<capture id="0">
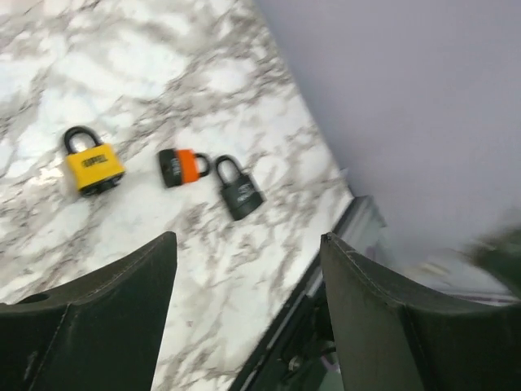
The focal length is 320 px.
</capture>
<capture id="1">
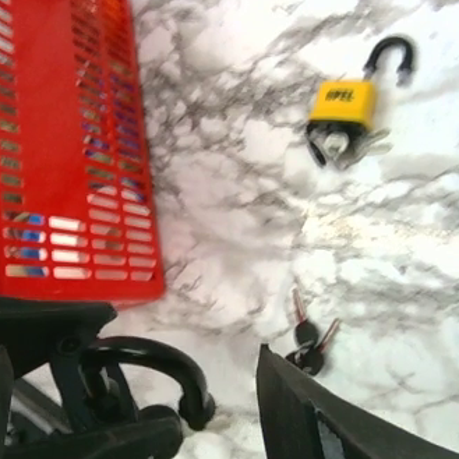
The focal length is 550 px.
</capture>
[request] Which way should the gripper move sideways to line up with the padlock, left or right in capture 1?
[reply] right
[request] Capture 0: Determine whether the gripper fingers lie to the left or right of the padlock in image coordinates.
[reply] right
